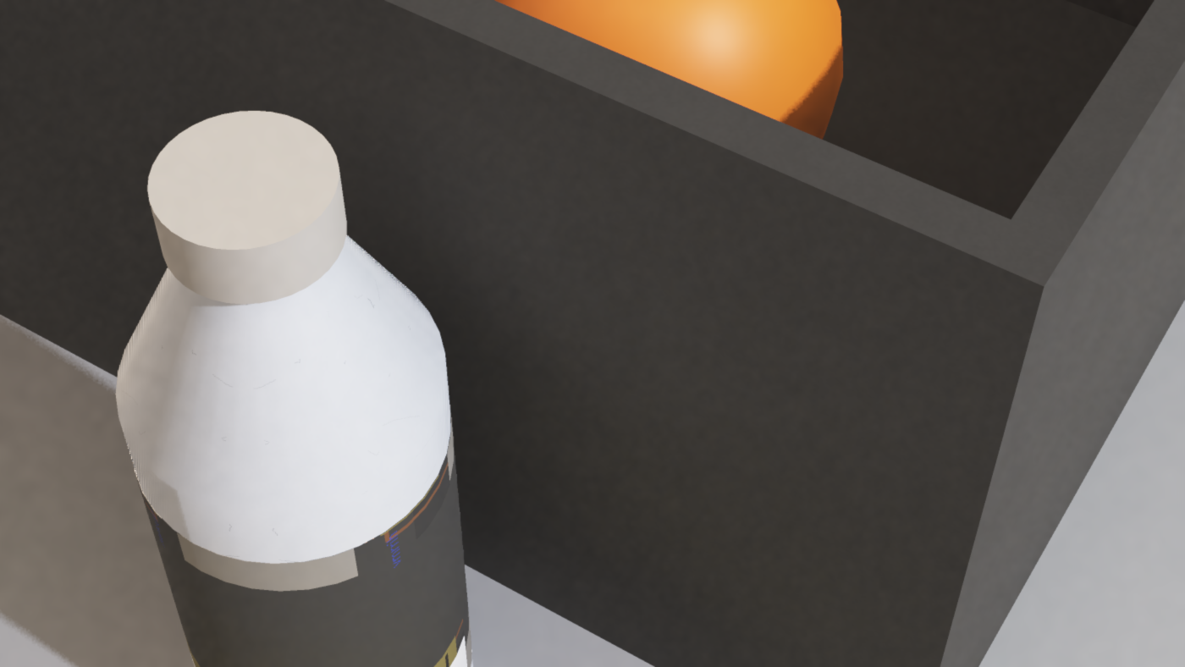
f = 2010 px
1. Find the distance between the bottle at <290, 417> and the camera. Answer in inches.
13.0
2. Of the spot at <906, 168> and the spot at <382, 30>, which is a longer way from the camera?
spot at <906, 168>
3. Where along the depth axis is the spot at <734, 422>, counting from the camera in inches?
14.4
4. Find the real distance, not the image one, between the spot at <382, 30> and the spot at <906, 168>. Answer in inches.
9.2
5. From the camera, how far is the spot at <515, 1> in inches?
15.5
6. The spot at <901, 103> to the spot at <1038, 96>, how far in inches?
1.5
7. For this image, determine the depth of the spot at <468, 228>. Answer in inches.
14.5
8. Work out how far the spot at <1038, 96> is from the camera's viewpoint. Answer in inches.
22.0
